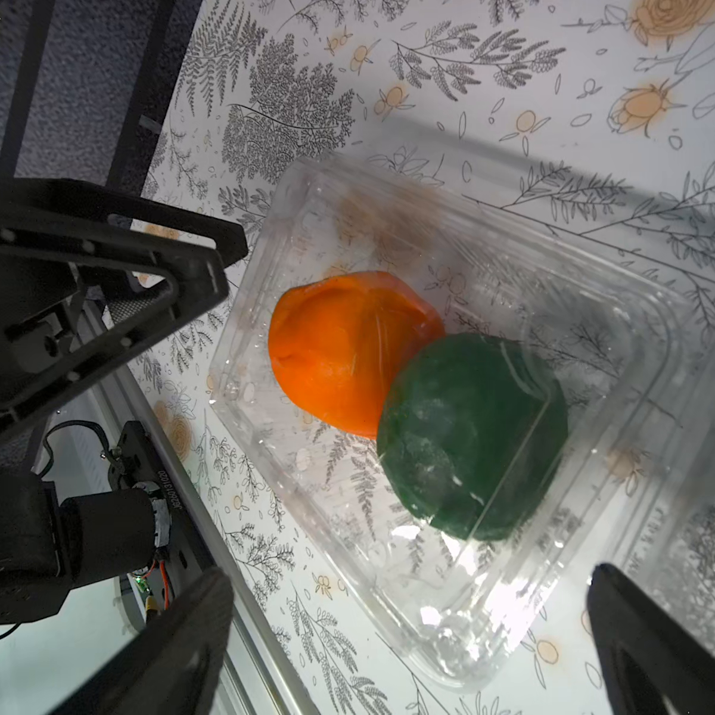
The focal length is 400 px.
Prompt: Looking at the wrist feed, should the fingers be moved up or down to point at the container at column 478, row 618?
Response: down

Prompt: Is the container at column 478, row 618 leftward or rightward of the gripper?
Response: right

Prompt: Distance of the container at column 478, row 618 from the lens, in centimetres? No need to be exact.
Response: 18cm

